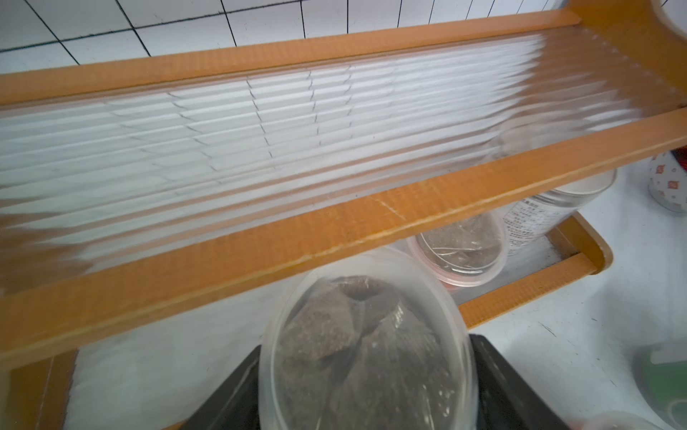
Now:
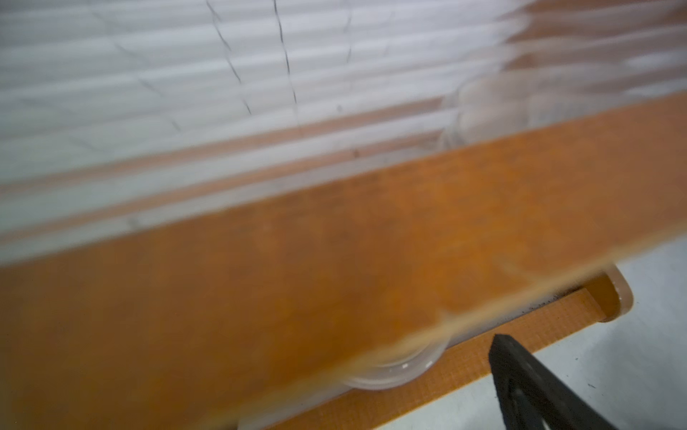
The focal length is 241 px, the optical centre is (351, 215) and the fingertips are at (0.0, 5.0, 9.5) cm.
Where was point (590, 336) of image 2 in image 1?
[590, 288]
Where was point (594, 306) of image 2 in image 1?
[588, 262]
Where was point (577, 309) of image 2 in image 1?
[577, 265]
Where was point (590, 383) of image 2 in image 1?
[593, 317]
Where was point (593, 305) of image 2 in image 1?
[588, 262]
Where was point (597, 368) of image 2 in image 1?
[597, 308]
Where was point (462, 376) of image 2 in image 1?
[507, 304]
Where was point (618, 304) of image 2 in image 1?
[603, 259]
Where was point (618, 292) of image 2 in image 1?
[603, 250]
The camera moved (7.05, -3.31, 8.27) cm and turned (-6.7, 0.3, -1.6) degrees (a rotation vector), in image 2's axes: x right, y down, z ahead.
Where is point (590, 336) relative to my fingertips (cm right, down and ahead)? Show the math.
Match in image 1: (590, 288)
Lens distortion: small
Without the rotation = (590, 288) rotated by (6.7, -0.3, 1.6) degrees = (579, 264)
Parallax in y = 264 − 336 = -72 px
Pixels from centre = 264 − 215 = 49 px
Depth = (focal length × move down − pixels from centre × move ahead) ÷ parallax = (241 × (-3.31) − 49 × 8.27) ÷ (-72) = (-797.71 − 405.23) ÷ (-72) = -1202.94 ÷ (-72) = 16.7 cm
Right of the camera ≈ 16.6 cm
Down from the camera ≈ 7.9 cm
Offset = (right, down, depth) − fingertips = (16.6, 7.9, 16.7) − (0.0, 5.0, 9.5) = (16.6, 2.9, 7.2) cm
Between the fingers? no
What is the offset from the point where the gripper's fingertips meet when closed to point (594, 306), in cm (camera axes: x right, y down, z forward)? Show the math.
Match in image 1: (588, 262)
Lens distortion: small
Without the rotation = (588, 262) rotated by (6.7, -0.3, 1.6) degrees = (581, 240)
Parallax in y = 240 − 306 = -66 px
Pixels from centre = 240 − 215 = 25 px
Depth = (focal length × move down − pixels from centre × move ahead) ÷ parallax = (241 × (-3.31) − 25 × 8.27) ÷ (-66) = (-797.71 − 206.75) ÷ (-66) = -1004.46 ÷ (-66) = 15.2 cm
Right of the camera ≈ 15.3 cm
Down from the camera ≈ 5.4 cm
Offset = (right, down, depth) − fingertips = (15.3, 5.4, 15.2) − (0.0, 5.0, 9.5) = (15.3, 0.4, 5.7) cm
Between the fingers? no
